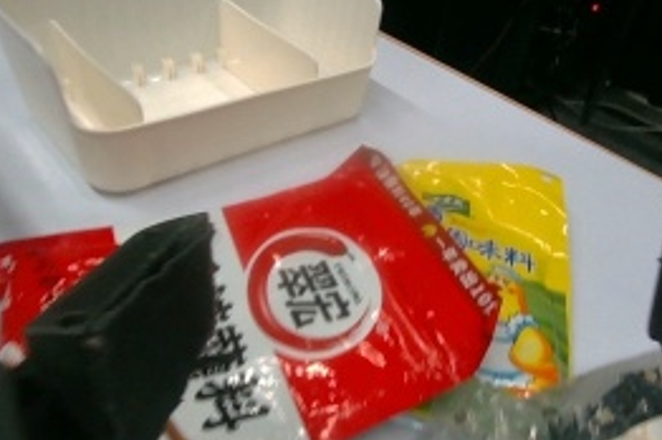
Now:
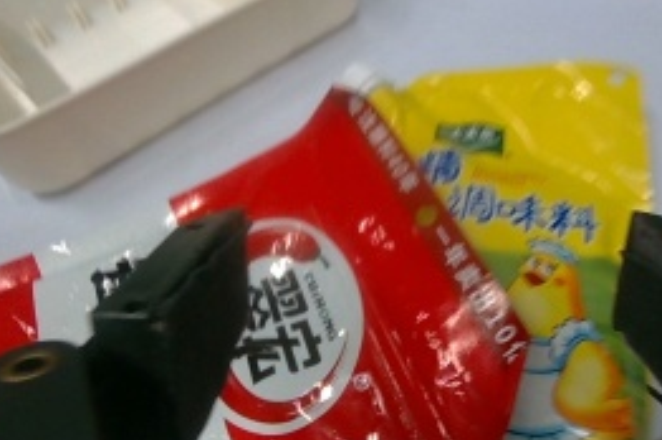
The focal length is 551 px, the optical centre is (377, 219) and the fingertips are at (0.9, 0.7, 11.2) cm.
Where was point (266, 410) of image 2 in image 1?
[308, 345]
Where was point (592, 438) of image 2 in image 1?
[534, 382]
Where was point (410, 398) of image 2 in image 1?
[417, 339]
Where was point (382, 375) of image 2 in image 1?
[396, 327]
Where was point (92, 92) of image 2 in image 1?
[182, 119]
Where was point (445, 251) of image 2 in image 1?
[443, 252]
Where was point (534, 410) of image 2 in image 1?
[497, 361]
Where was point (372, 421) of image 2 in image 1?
[389, 353]
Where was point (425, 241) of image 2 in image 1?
[428, 246]
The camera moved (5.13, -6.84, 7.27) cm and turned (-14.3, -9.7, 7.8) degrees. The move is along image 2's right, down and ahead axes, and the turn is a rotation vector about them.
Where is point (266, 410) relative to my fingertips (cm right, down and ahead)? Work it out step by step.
In image 1: (308, 345)
Lens distortion: small
With the camera's turn undone = (308, 345) rotated by (14.3, 9.7, -7.8) degrees = (410, 207)
Parallax in y = 207 - 410 = -203 px
Pixels from centre = 207 - 219 = -12 px
Depth = (focal length · move down - pixels from centre · move ahead) / parallax = (551 · (-6.84) - (-12) · 7.27) / (-203) = (-3768.84 - (-87.24)) / (-203) = -3681.6 / (-203) = 18.1 cm
Right of the camera = (x - centre x) · depth / focal length = (266 - 377) · 18.1 / 551 = -3.6 cm
Down from the camera = (y - centre y) · depth / focal length = (410 - 219) · 18.1 / 551 = 6.3 cm
From the fingertips = (right, down, depth) - fingertips = (-3.6, 6.3, 18.1) - (0.9, 0.7, 11.2) = (-4.5, 5.6, 6.9) cm
Between the fingers? no
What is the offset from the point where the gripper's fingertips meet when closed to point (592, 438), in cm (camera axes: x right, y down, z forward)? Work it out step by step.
In image 1: (534, 382)
Lens distortion: small
With the camera's turn undone = (534, 382) rotated by (14.3, 9.7, -7.8) degrees = (645, 216)
Parallax in y = 216 - 438 = -222 px
Pixels from centre = 216 - 219 = -3 px
Depth = (focal length · move down - pixels from centre · move ahead) / parallax = (551 · (-6.84) - (-3) · 7.27) / (-222) = (-3768.84 - (-21.81)) / (-222) = -3747.03 / (-222) = 16.9 cm
Right of the camera = (x - centre x) · depth / focal length = (592 - 377) · 16.9 / 551 = 6.6 cm
Down from the camera = (y - centre y) · depth / focal length = (438 - 219) · 16.9 / 551 = 6.7 cm
From the fingertips = (right, down, depth) - fingertips = (6.6, 6.7, 16.9) - (0.9, 0.7, 11.2) = (5.7, 6.0, 5.7) cm
Between the fingers? no
